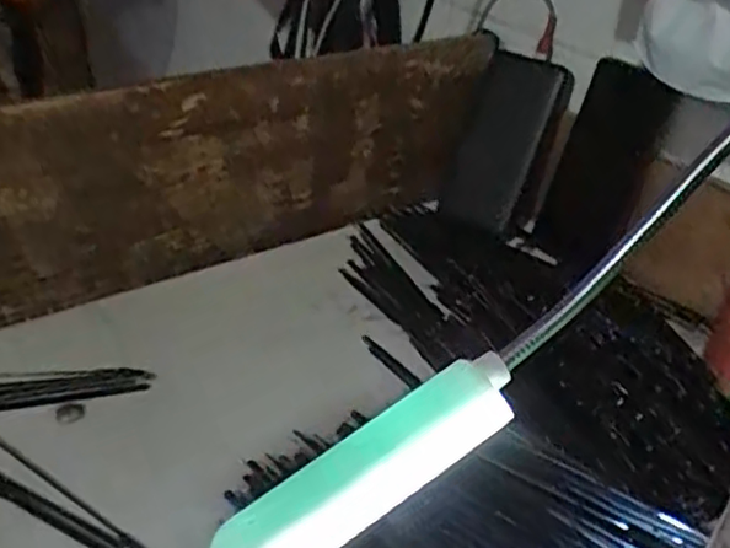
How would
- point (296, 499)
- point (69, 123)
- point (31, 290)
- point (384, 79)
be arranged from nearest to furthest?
point (296, 499)
point (69, 123)
point (31, 290)
point (384, 79)

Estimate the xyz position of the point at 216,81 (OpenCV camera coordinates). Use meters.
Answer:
(-0.106, -0.138, 0.551)

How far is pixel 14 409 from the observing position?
18.88 inches

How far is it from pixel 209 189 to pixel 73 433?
206 millimetres

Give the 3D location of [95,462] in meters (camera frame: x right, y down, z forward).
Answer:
(-0.163, 0.114, 0.464)

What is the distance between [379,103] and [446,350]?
0.699 ft

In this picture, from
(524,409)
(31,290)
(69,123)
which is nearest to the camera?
(524,409)

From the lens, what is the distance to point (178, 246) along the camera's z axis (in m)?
0.60

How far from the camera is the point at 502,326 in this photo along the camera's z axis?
56.3cm

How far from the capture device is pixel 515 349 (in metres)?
0.20

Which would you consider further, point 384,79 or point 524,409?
point 384,79

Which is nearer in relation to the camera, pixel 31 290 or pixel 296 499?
pixel 296 499

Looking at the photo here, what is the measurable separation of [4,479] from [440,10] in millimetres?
477

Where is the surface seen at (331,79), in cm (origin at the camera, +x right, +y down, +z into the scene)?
(-2.6, -15.0, 59.4)

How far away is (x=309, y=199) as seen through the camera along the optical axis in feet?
2.11

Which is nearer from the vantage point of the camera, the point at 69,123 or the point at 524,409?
the point at 524,409

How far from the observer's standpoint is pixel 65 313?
1.829ft

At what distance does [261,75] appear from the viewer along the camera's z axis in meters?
0.57

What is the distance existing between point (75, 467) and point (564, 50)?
0.55 metres

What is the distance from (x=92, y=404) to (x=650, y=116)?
0.44 metres

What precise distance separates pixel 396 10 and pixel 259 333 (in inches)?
15.29

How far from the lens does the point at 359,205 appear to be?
2.226 ft

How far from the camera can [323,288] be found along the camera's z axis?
1.954 feet
